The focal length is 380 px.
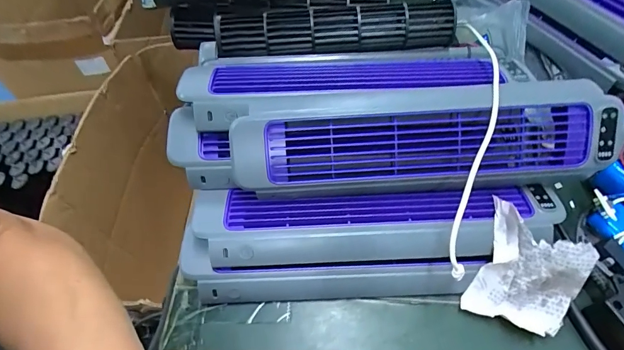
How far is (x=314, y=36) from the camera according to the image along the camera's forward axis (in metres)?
0.353

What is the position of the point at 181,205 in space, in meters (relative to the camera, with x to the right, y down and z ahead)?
(-0.380, 0.089, 1.088)

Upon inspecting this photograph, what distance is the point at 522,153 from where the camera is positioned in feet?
0.968

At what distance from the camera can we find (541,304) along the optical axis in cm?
29.7

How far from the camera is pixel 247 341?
0.300 metres

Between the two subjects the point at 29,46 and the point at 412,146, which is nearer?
the point at 412,146

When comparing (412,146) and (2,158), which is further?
(2,158)

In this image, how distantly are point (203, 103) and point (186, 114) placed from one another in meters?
0.032

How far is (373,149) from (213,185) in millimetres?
139

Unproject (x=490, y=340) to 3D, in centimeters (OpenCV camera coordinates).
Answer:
(14.1, 13.1, 29.6)

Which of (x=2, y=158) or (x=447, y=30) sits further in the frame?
(x=2, y=158)

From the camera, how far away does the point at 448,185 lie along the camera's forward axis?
306mm

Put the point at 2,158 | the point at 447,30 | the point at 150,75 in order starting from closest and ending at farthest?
the point at 447,30
the point at 150,75
the point at 2,158

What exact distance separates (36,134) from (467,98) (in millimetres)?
1036

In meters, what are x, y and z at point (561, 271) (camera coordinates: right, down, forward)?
(0.183, 0.071, 0.275)

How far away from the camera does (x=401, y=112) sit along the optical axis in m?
0.283

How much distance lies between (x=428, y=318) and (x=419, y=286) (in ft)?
0.087

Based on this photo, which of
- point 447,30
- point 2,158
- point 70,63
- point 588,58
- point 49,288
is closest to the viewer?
point 49,288

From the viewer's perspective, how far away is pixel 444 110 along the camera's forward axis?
0.285 meters

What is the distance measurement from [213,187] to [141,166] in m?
0.781

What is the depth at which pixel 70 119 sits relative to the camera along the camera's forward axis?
3.268ft

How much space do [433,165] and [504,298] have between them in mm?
126

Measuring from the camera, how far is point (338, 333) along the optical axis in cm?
30.3
